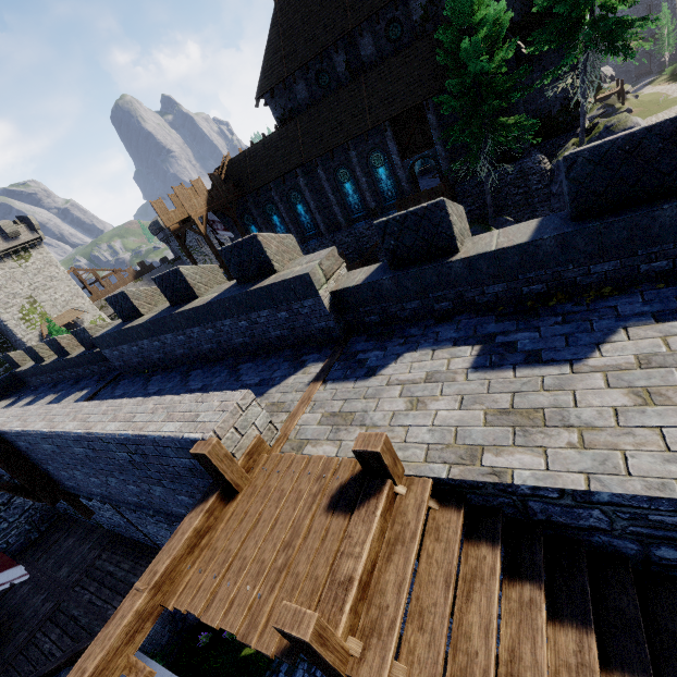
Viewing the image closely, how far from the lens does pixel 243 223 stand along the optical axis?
3379 cm

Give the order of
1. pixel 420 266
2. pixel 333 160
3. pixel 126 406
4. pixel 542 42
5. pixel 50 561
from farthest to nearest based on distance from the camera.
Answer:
pixel 333 160 > pixel 542 42 > pixel 50 561 > pixel 126 406 > pixel 420 266

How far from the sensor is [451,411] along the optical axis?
4.54 metres

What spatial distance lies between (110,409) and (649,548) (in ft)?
27.8

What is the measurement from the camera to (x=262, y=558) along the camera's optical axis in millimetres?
3725

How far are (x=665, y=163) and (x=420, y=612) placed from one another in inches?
232

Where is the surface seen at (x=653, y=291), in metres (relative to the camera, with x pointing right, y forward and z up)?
(4.35, 4.77, 0.66)

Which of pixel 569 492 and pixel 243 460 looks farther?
pixel 243 460

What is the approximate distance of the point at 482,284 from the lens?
19.6 ft

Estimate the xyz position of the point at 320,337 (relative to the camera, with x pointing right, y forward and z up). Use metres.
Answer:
(-0.40, 7.82, 0.02)

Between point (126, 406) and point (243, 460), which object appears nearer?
point (243, 460)

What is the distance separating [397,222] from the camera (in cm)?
619

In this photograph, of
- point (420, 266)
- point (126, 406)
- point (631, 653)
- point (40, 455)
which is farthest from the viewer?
point (40, 455)

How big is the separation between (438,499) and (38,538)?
2269 cm

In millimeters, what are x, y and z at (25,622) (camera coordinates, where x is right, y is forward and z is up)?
(-11705, 13183, -10595)

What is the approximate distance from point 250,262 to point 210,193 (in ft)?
77.9

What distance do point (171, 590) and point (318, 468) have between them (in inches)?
80.2

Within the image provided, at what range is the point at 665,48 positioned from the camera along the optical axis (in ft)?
202

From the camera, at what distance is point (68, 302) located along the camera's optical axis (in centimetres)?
4817

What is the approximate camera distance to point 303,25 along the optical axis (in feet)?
84.9

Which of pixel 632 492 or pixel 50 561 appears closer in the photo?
pixel 632 492

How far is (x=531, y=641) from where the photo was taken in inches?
113

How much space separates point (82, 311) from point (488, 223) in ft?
173
